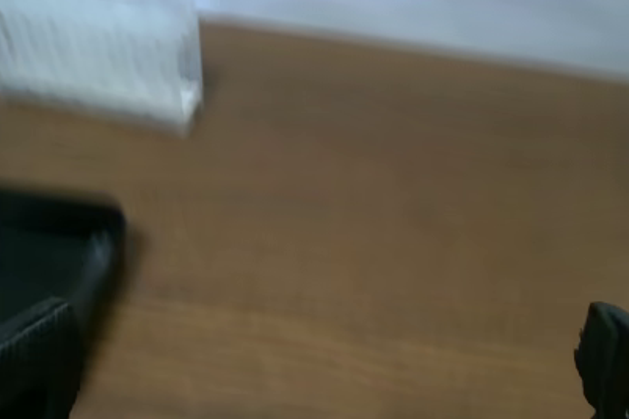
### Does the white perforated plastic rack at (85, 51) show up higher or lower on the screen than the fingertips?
The white perforated plastic rack at (85, 51) is higher in the image.

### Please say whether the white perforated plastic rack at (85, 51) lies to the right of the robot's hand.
Nope

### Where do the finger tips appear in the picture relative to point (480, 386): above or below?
In the picture, the finger tips are above point (480, 386).

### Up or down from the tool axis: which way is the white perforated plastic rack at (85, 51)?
The gripper should go down.

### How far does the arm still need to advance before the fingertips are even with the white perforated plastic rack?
Around 34.9 centimetres forward.

